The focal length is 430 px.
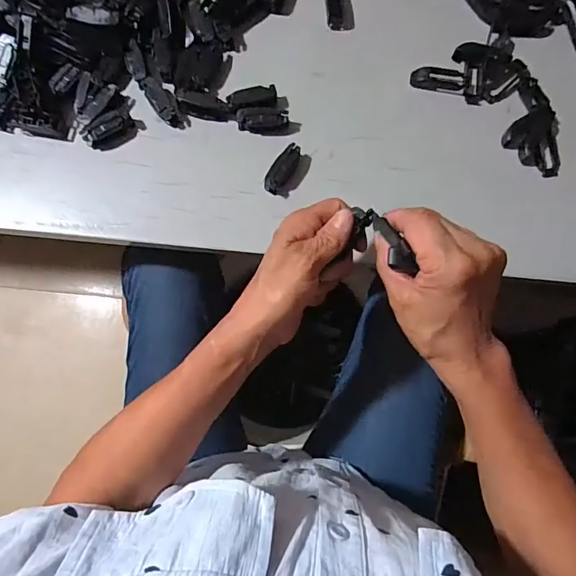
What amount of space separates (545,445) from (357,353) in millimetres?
210

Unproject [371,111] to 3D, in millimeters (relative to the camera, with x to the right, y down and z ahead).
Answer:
(83, -176, 427)

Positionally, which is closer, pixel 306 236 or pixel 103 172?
pixel 306 236

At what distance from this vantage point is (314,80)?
0.434 meters

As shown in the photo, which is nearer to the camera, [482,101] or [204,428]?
[204,428]

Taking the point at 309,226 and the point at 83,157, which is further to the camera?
the point at 83,157

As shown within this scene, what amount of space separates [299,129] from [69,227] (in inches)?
9.46

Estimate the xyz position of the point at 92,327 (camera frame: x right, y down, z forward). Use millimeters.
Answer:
(-427, 87, 937)

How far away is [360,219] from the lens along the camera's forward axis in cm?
31.6

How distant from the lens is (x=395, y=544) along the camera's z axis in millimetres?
244

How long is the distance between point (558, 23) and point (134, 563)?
22.91 inches

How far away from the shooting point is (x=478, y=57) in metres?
0.429

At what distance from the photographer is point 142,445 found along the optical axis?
0.308 metres

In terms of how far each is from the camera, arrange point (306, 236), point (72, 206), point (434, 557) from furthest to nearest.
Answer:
point (72, 206), point (306, 236), point (434, 557)

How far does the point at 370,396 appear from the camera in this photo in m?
0.464

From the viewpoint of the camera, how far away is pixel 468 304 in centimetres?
26.8

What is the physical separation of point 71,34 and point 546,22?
471 millimetres

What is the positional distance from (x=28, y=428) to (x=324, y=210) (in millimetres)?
910

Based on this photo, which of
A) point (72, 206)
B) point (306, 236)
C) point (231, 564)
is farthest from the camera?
point (72, 206)

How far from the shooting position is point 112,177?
1.355 feet

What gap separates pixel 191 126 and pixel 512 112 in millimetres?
319

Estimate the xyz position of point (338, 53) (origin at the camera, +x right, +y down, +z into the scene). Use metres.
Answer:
(0.052, -0.240, 0.439)

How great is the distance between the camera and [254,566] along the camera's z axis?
215 mm
